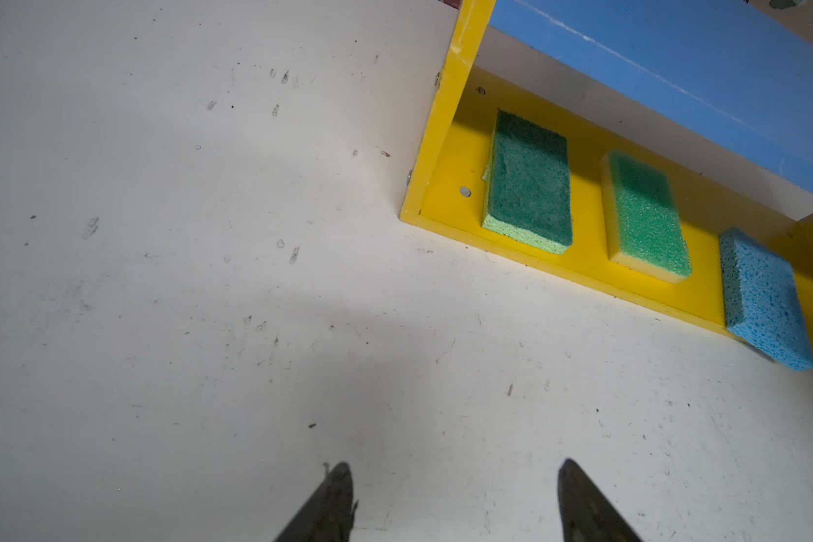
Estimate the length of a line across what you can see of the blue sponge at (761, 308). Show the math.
Actual span ≈ 12.0 cm
Opposite edges: (744, 234), (774, 358)
Span in the image = sqrt((774 - 744)^2 + (358 - 234)^2) = 128 px
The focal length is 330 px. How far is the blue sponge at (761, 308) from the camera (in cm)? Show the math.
Depth = focal length * actual span / span in the image = 330 * 12.0 / 128 = 30.9 cm
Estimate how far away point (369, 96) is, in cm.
28.6
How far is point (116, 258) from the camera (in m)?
0.17
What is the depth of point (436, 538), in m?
0.17
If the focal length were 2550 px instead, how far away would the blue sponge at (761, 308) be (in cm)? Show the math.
Depth = focal length * actual span / span in the image = 2550 * 12.0 / 128 = 239.1 cm
